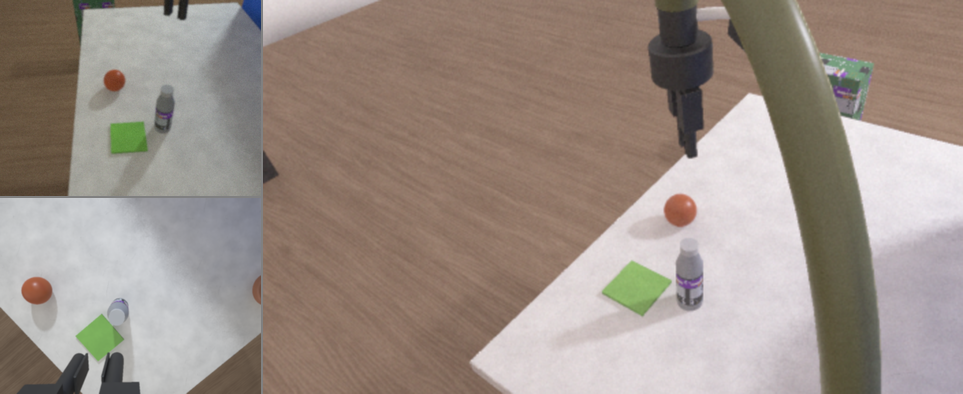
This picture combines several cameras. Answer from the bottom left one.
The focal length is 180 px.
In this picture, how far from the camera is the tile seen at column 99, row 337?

Its depth is about 47.1 cm.

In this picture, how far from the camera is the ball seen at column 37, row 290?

Its depth is about 40.1 cm.

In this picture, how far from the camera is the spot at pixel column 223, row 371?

Its depth is about 131.1 cm.

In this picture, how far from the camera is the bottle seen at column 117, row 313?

Its depth is about 33.2 cm.

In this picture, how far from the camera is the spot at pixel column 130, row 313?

Its depth is about 47.4 cm.

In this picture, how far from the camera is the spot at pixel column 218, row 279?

Its depth is about 46.9 cm.

